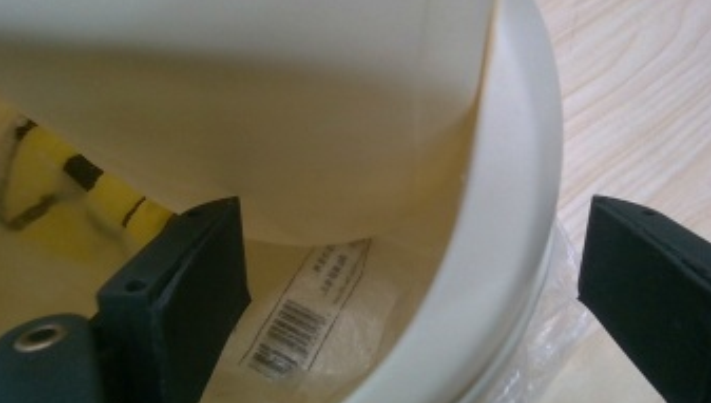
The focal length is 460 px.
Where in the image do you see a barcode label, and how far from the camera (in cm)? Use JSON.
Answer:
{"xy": [283, 334], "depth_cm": 21.1}

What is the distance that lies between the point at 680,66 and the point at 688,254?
0.974 feet

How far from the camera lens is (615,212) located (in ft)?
0.283

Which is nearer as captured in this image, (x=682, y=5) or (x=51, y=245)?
(x=51, y=245)

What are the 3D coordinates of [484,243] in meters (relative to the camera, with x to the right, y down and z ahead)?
(0.018, 0.006, 0.062)

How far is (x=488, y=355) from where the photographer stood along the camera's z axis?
0.069m

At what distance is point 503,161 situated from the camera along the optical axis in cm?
6.2

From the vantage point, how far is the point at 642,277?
7.8 centimetres

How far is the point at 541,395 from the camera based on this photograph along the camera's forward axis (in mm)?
199

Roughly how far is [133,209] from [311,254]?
0.302 ft

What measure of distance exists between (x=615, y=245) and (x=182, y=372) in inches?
3.09

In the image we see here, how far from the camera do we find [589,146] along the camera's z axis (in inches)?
10.45

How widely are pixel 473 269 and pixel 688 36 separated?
1.159 feet

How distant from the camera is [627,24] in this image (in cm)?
31.8

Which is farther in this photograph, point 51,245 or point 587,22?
point 587,22

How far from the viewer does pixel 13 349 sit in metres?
0.059

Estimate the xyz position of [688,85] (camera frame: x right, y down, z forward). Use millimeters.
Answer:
(217, -76, 289)

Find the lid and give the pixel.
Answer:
[239, 68]

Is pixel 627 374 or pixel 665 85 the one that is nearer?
pixel 627 374
